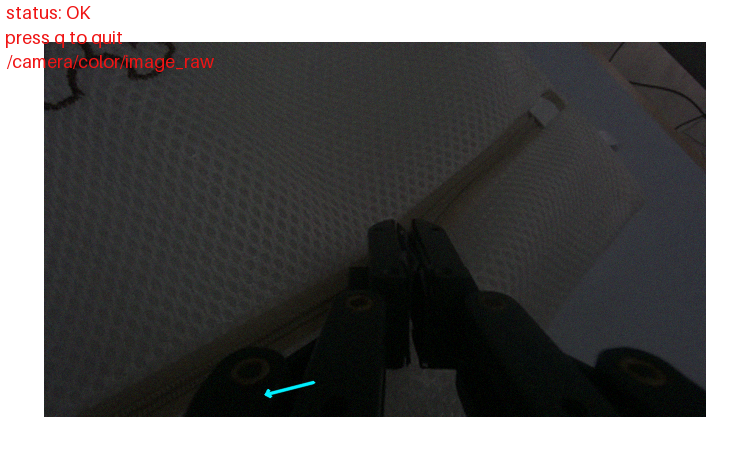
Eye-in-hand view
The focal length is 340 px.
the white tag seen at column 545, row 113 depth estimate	18.5 centimeters
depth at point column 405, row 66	16.1 centimeters
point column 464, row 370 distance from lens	7.0 centimeters
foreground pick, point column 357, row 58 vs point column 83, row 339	point column 83, row 339
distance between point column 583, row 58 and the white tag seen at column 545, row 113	9.1 centimeters
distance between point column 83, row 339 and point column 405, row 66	15.6 centimeters
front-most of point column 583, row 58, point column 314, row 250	point column 314, row 250
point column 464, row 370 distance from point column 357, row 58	14.0 centimeters
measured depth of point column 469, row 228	11.2 centimeters
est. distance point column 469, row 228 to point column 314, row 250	5.1 centimeters
